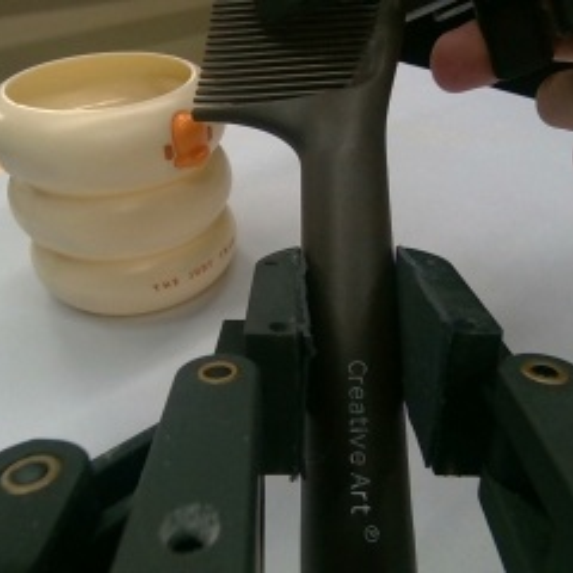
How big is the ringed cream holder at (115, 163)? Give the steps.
True span ≈ 12.8 cm
Opposite edges: (76, 59), (168, 307)
Span in pixels = √((168 − 76)² + (307 − 59)²) = 265 px
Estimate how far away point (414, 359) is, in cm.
8.4
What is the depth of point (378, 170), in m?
0.10
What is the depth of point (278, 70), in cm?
11.1
